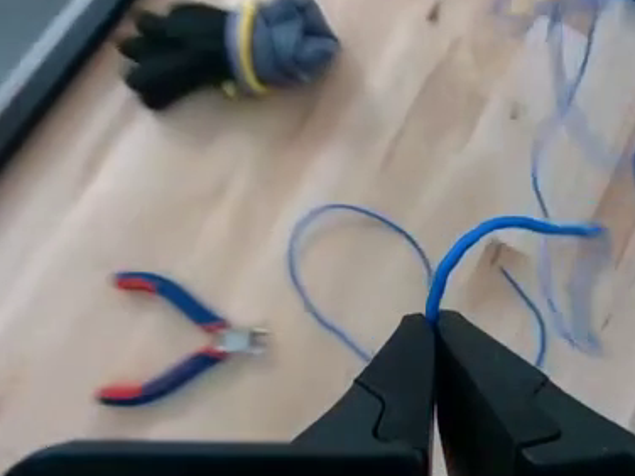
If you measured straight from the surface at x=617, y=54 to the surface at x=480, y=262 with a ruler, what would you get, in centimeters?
19.7
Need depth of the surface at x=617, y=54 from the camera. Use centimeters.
39.1
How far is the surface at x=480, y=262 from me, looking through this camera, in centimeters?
35.8
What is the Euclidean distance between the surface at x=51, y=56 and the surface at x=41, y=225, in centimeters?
12.2
